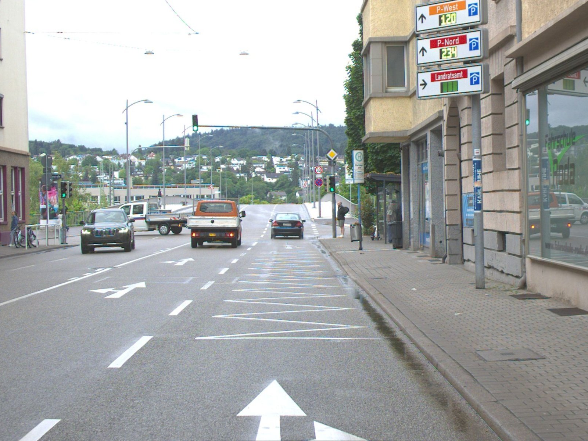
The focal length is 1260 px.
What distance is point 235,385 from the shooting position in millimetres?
11629

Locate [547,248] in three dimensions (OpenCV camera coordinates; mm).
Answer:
(3832, 419, 19035)

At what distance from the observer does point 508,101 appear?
2314cm

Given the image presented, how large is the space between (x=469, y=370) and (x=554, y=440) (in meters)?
3.52

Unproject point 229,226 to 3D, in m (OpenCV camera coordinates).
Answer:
(-2.68, 0.23, 52.12)

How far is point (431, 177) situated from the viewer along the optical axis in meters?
38.3

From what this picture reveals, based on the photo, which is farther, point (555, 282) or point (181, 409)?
point (555, 282)

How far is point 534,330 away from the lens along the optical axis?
15.4m

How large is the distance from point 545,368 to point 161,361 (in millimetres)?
4092

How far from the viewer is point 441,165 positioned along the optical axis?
33651mm

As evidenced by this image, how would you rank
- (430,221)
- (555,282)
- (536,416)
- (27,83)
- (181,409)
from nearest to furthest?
(536,416) < (181,409) < (555,282) < (430,221) < (27,83)

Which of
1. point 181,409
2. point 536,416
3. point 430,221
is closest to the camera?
point 536,416

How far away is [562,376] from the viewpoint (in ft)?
36.5

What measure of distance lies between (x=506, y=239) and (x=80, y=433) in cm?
1500

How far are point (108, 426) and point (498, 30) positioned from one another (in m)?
16.2

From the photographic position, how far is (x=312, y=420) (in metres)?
9.71

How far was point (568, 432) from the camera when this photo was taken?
340 inches

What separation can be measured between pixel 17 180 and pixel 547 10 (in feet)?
141

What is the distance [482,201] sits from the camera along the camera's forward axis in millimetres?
25795

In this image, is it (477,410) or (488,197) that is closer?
(477,410)

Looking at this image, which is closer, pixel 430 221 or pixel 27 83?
pixel 430 221

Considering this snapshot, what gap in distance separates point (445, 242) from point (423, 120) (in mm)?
6353

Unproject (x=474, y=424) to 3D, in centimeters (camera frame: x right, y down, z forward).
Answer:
(137, 154, 953)
